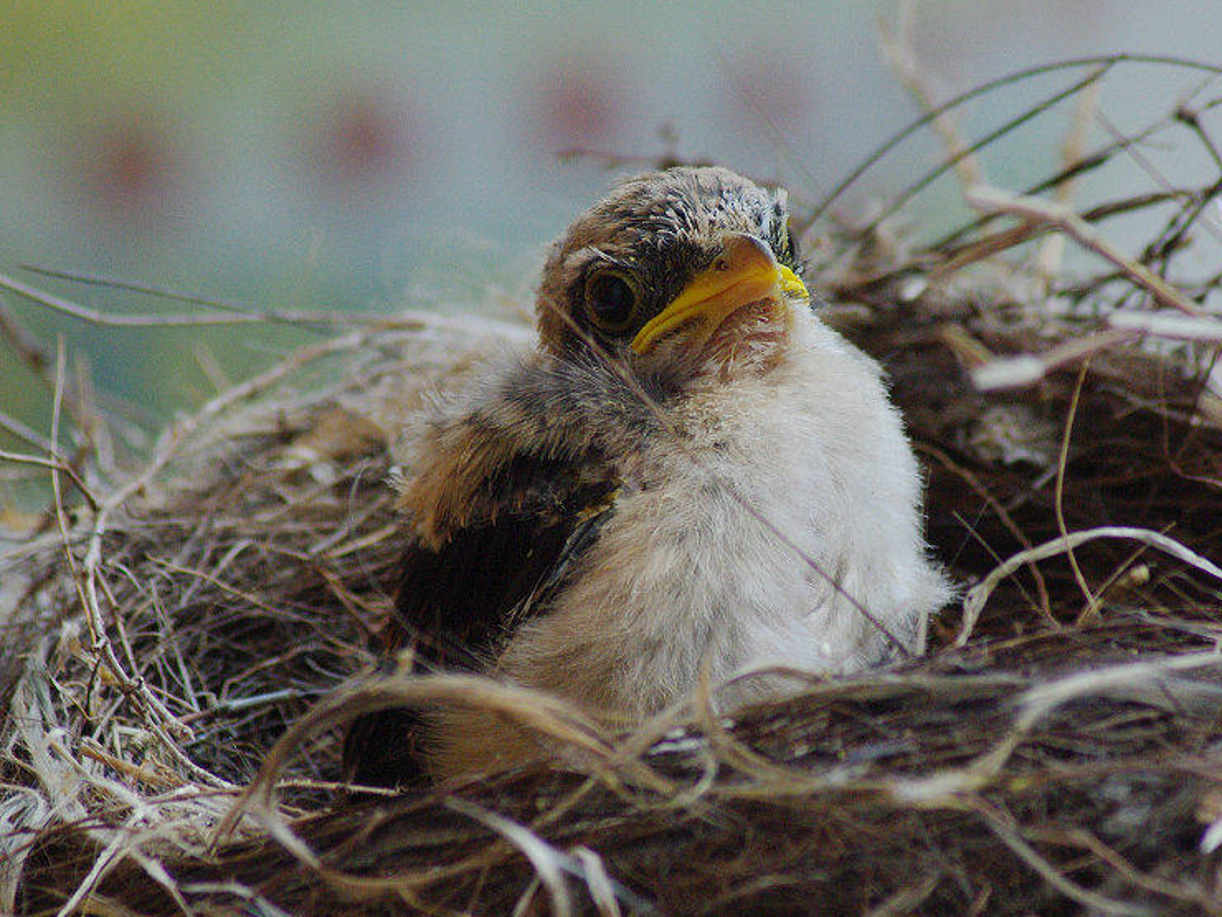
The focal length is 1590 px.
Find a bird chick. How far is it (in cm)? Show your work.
Position in the image: (656, 488)
Edges: (398, 782), (808, 294)
Size in the image = √((808 − 398)² + (782 − 294)²) = 637 px
True size ≈ 7.0 cm
Depth = focal length × true size / size in the image = 1590 × 7.0 / 637 = 17.5 cm
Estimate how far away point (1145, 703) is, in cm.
13.3
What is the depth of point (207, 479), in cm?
22.9
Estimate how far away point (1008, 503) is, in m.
0.21
